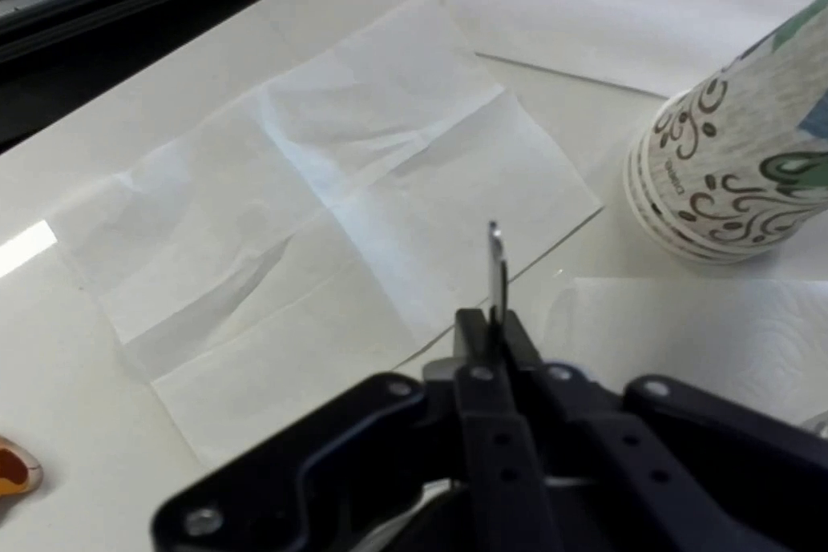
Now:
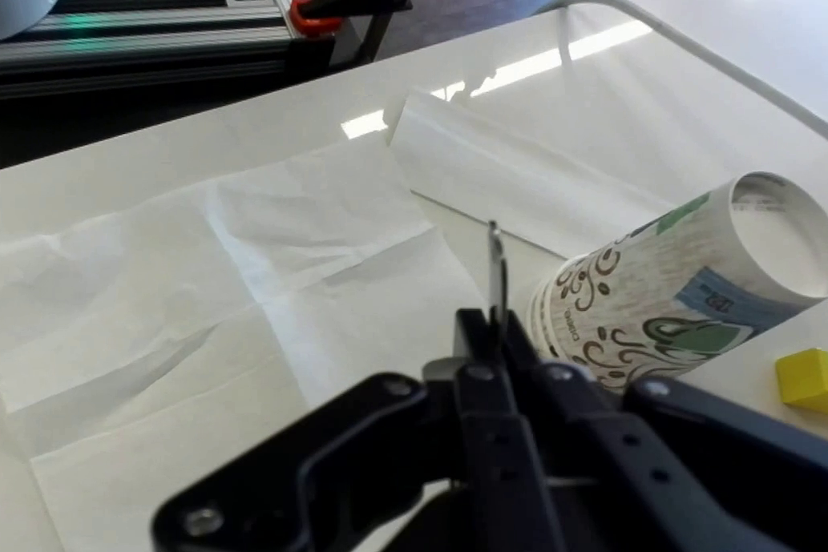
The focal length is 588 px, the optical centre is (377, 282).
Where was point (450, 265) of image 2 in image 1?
[528, 130]
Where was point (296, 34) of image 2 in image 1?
out of view
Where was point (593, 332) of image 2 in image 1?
[700, 182]
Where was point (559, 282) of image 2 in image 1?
[657, 129]
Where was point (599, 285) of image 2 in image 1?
[703, 126]
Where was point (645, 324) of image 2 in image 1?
[762, 164]
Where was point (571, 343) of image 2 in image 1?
[675, 197]
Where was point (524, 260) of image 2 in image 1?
[616, 112]
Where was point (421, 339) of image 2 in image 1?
[503, 217]
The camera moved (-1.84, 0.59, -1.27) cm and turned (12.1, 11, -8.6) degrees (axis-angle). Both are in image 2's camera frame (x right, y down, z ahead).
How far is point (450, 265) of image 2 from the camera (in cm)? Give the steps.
In image 1: (528, 130)
Lens distortion: small
With the camera's turn undone = (528, 130) rotated by (-12.1, -11, 8.6) degrees = (420, 274)
Parallax in x = 420 − 450 = -30 px
Pixels from centre = 420 − 377 = 43 px
Depth = (focal length × move right − pixels from centre × move ahead) ÷ parallax = (588 × (-1.84) − 43 × (-1.27)) ÷ (-30) = (-1081.92 − (-54.61)) ÷ (-30) = -1027.31 ÷ (-30) = 34.2 cm
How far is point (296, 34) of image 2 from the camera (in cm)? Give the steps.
In image 1: out of view, so can't triangulate
Depth by eye ≈ 46.0 cm
